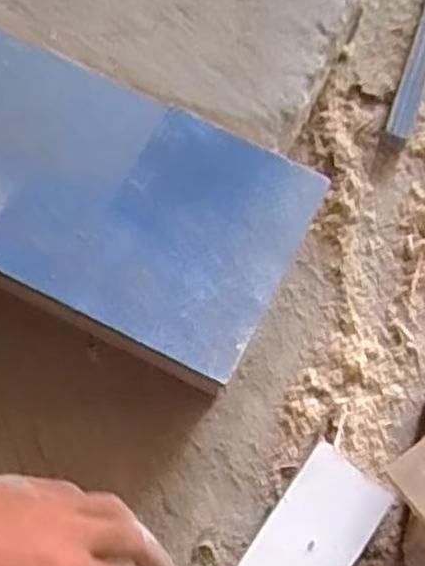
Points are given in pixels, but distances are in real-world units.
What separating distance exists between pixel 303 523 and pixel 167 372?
0.128 meters

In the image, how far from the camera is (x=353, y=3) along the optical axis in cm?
50.7

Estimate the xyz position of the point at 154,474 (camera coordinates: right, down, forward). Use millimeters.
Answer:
(-37, 122, 477)

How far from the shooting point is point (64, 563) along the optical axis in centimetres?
34.9

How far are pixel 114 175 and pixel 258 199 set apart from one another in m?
0.085

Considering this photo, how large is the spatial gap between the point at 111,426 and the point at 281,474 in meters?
0.113

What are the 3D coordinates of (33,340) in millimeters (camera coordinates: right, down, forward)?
(-119, 38, 503)

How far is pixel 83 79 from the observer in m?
0.469

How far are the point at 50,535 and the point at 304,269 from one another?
0.835 feet

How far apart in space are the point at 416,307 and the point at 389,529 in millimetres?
147

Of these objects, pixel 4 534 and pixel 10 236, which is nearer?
pixel 4 534

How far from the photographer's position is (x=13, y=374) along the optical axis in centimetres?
49.4

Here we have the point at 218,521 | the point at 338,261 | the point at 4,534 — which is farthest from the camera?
the point at 338,261

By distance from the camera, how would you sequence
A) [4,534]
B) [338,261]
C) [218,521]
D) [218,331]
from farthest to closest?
1. [338,261]
2. [218,521]
3. [218,331]
4. [4,534]

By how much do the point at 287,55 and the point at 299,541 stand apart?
297 mm

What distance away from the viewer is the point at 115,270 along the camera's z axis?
43.5 cm

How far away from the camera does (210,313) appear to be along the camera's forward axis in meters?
0.431

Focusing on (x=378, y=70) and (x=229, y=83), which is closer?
(x=229, y=83)

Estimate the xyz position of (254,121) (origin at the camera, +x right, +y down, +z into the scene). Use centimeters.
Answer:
(2.5, -9.8, 47.7)

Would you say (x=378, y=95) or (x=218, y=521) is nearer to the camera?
(x=218, y=521)

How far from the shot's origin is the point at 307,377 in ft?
1.630

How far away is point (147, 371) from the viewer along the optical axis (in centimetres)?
49.5

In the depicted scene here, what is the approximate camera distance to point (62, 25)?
0.482m
